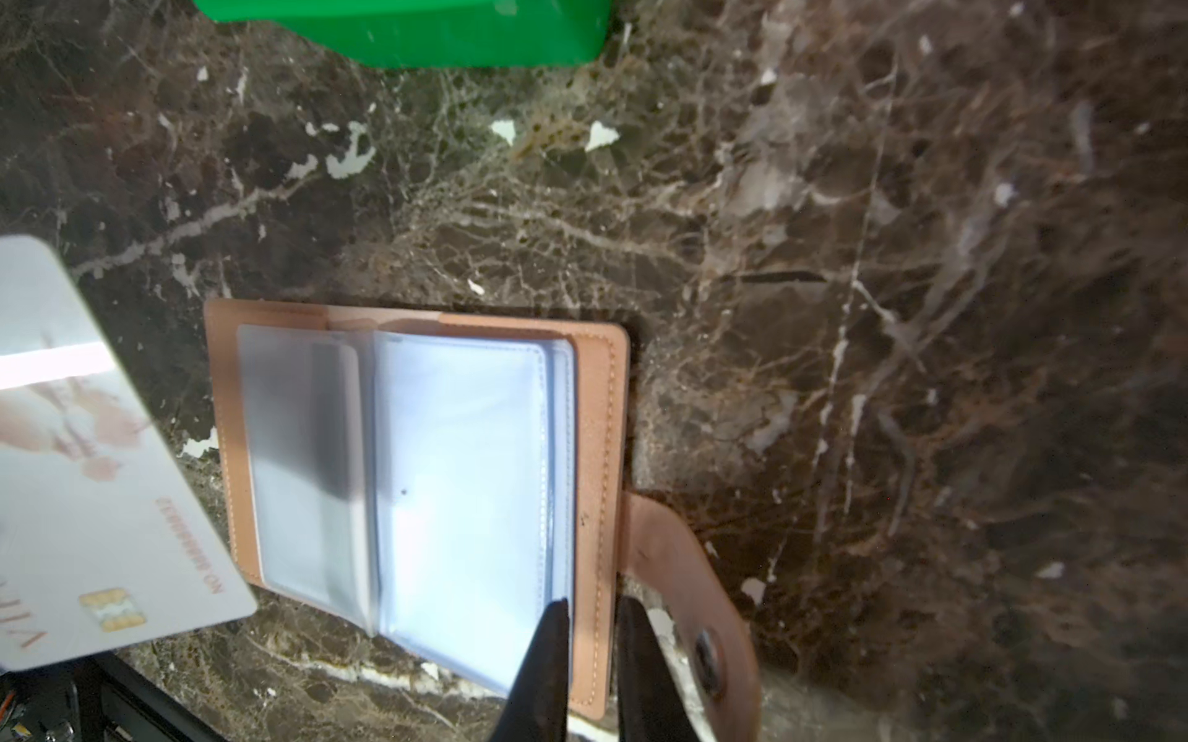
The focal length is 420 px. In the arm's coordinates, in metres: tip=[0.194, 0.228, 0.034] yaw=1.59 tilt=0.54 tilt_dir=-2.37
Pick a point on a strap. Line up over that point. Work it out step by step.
Strap: at (682, 579)
Spot straight below the gripper: (610, 583)
Gap right in the picture ≈ 0.020 m
Gap up in the picture ≈ 0.010 m
Picture right, in the arm's axes = (cos(yaw), sin(yaw)) = (cos(1.59), sin(1.59)) = (-0.019, 1.000)
Picture up, in the arm's axes = (-sin(yaw), cos(yaw)) = (-1.000, -0.019)
Move = gap right × picture right + gap up × picture up = 0.020 × (-0.019, 1.000) + 0.010 × (-1.000, -0.019) = (-0.010, 0.020) m
New position = tip + move = (0.194, 0.228) + (-0.010, 0.020) = (0.184, 0.248) m
Length of the move = √((-0.010)² + 0.020²) = 0.022 m
Already lined up (within 0.02 m)? 0.022 ≥ 0.02, so no
